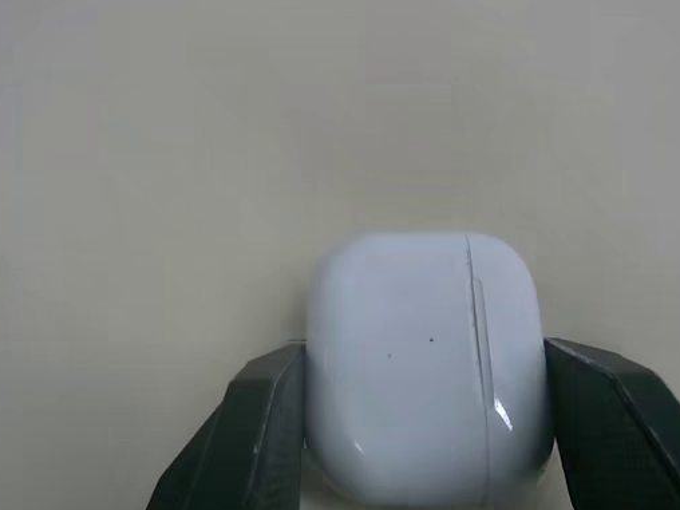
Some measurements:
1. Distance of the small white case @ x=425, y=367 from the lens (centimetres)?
8.8 cm.
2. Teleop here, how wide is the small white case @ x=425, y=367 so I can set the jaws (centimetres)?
4.1 cm.
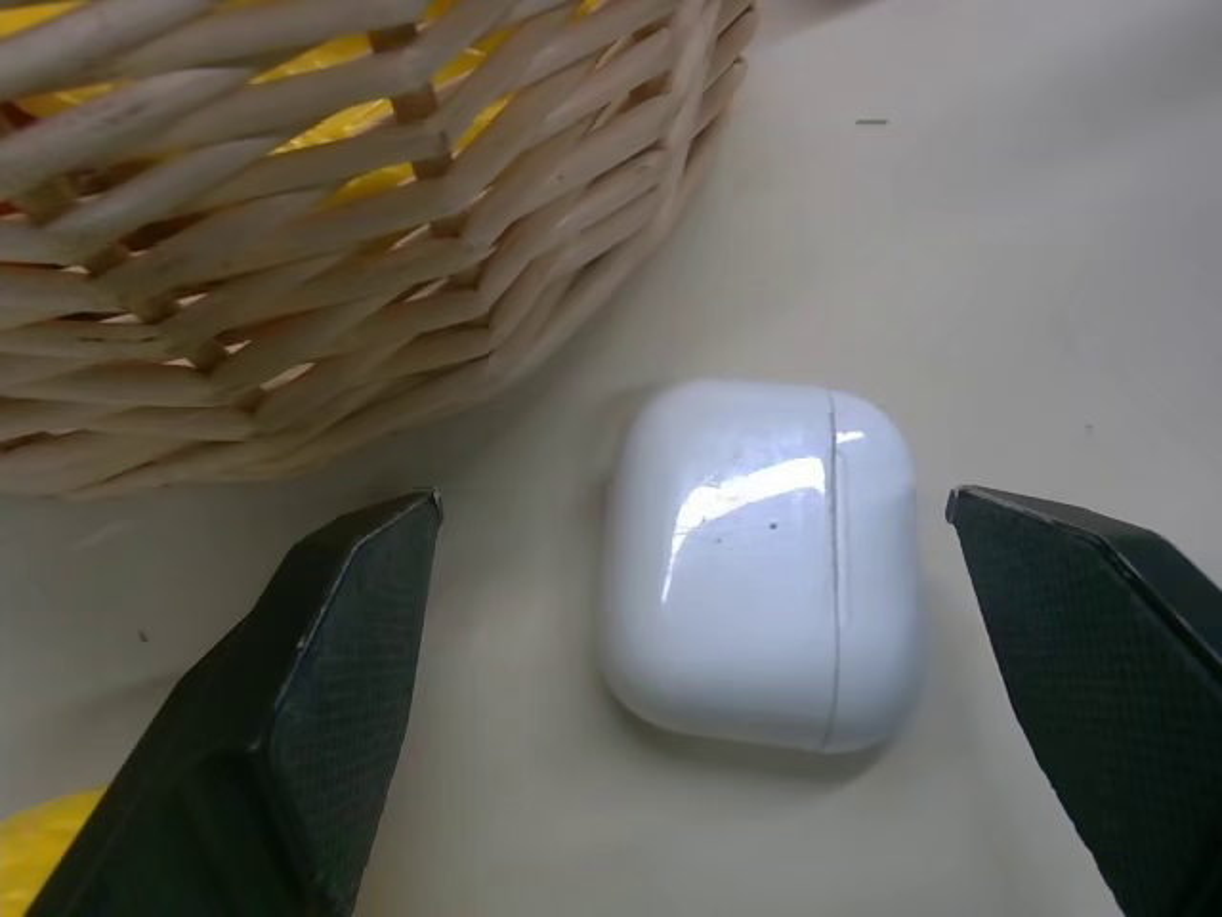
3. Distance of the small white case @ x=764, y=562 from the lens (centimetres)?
9.9 cm.
